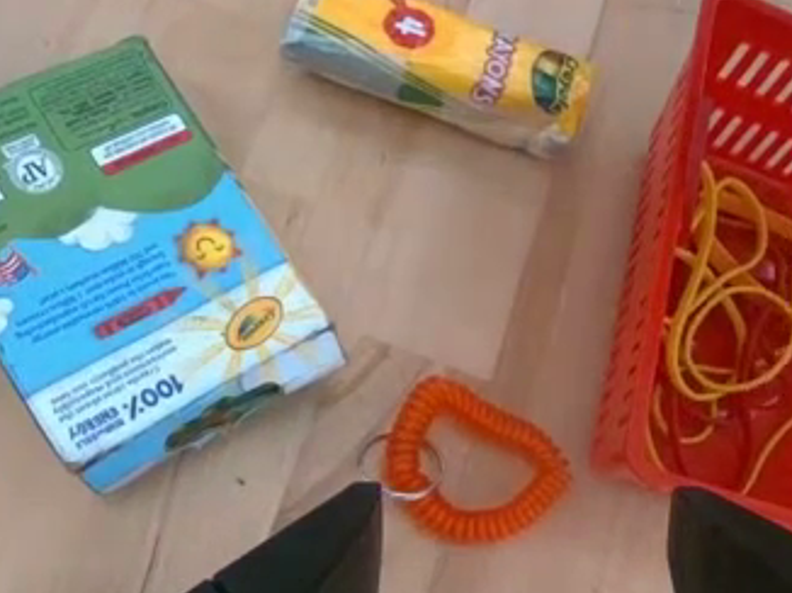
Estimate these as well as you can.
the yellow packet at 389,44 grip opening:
3.0 cm.
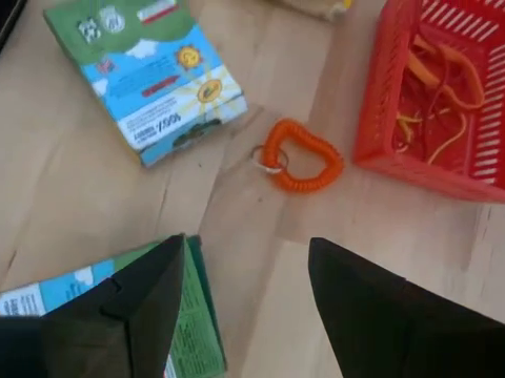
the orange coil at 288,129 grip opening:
5.0 cm.
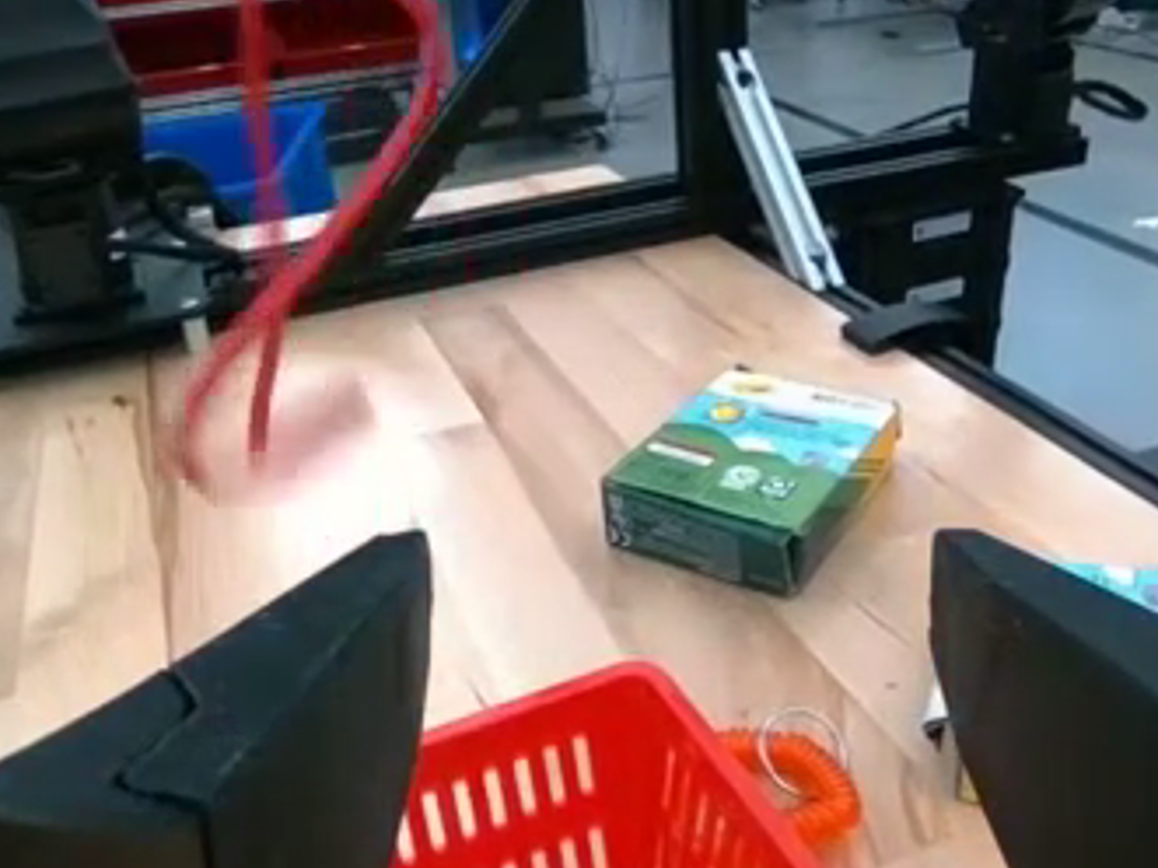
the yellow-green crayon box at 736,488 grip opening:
7.8 cm.
